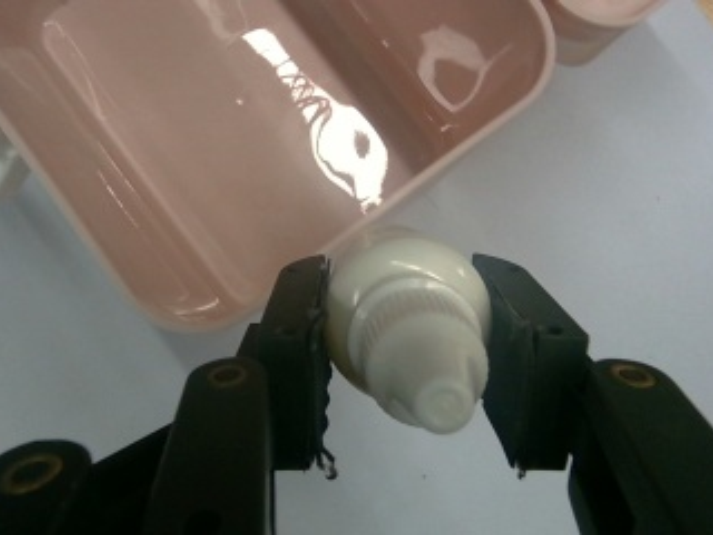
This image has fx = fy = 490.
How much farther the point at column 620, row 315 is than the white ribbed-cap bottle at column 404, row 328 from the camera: 0.20 m.
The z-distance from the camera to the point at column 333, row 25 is 0.28 m.
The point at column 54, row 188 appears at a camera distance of 0.14 m.
